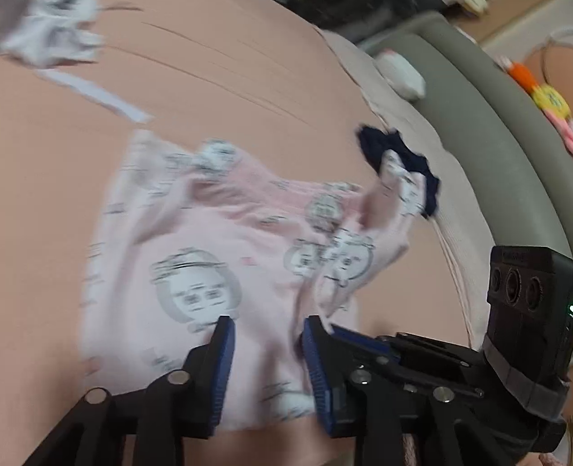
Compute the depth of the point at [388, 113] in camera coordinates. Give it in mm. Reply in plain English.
Roughly 769 mm from the viewpoint.

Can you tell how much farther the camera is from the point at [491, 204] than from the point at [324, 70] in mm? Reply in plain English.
The point at [491, 204] sits 161 mm further back.

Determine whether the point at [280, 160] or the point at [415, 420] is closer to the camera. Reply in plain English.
The point at [415, 420] is the nearer one.

